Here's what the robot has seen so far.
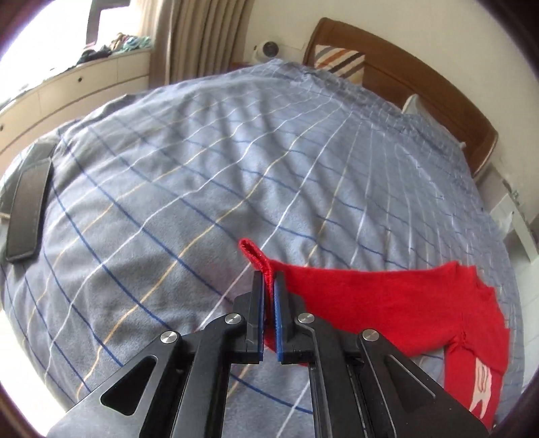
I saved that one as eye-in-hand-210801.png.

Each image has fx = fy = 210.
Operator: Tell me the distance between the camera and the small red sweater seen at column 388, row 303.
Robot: The small red sweater seen at column 388, row 303 sits about 18.1 centimeters away.
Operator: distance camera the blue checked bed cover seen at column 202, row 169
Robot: Depth: 24.5 centimeters.
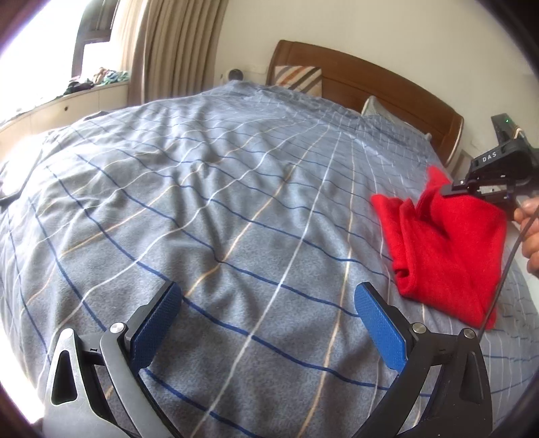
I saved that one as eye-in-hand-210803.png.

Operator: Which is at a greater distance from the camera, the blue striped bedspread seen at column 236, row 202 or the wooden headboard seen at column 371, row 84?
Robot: The wooden headboard.
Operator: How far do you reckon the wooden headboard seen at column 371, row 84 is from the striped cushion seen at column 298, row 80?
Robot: Straight line: 59.9 centimeters.
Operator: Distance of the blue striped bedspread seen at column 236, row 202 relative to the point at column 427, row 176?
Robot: They're about 86.1 centimeters apart.
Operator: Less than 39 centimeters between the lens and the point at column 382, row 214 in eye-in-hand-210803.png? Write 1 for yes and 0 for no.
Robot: 1
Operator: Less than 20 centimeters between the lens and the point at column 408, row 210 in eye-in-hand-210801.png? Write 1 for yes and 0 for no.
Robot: 0
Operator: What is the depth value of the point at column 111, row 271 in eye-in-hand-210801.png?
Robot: Estimated at 13.5 centimeters.
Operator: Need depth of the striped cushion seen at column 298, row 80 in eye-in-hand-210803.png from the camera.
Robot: Roughly 135.6 centimeters.
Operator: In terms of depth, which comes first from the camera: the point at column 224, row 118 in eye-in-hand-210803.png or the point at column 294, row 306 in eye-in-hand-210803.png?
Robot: The nearer one is the point at column 294, row 306 in eye-in-hand-210803.png.
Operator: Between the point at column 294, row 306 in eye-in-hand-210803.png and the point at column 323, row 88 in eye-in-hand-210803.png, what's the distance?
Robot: The distance is about 178.1 centimeters.
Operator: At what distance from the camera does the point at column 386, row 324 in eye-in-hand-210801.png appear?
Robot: It's about 16.7 centimeters away.
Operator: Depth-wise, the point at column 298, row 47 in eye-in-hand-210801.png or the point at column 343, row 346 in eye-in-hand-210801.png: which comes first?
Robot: Should be the point at column 343, row 346 in eye-in-hand-210801.png.
